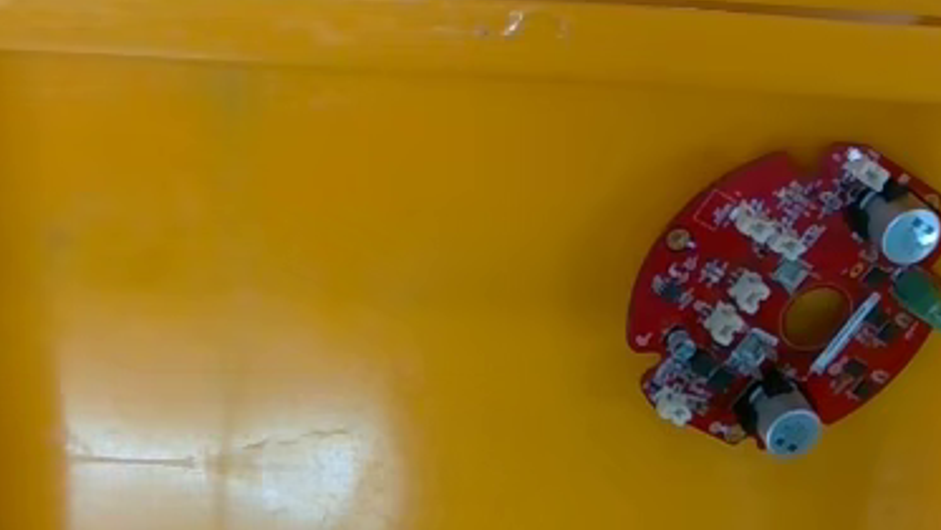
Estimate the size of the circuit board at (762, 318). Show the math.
True size: about 9.1 cm
Endpoints: (664, 417), (909, 173)
Apparent size = sqrt((909 - 664)^2 + (417 - 173)^2) = 346 px
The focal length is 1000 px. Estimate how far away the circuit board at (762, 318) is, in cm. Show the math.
Depth = focal length * true size / apparent size = 1000 * 9.1 / 346 = 26.3 cm
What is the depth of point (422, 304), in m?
0.272
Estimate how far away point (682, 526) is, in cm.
30.3
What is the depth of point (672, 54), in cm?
18.5
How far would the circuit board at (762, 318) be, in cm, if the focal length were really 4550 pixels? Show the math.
Depth = focal length * true size / apparent size = 4550 * 9.1 / 346 = 119.7 cm
